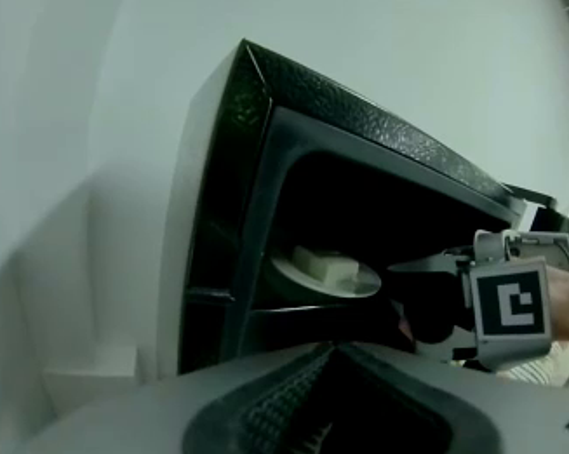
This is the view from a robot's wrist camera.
Q: Of the two, the white dish seen at column 328, row 275 and the surface at column 108, row 242, which one is farther back?
A: surface at column 108, row 242
Q: Tell me if the surface at column 566, row 171 is farther away than the surface at column 223, row 25.
A: Yep.
Q: Report the depth value at the surface at column 126, row 355. Give it in cm. A rough figure will do. Just the number.
A: 65
Q: What depth does the camera see the surface at column 150, row 2 at? Give it in cm. A rough figure will do. Just the number.
A: 39
Q: Estimate the real-world distance between the surface at column 566, row 171 and the surface at column 533, row 134. Give it in cm. A rough figure will do. Just the number.
A: 102
Q: Find the distance between the surface at column 253, row 200 and the camera. Give it in cm. A rough figure will do. Just the number.
A: 11
Q: The surface at column 533, row 134: more than 200 cm from the lens or not?
A: Nope.
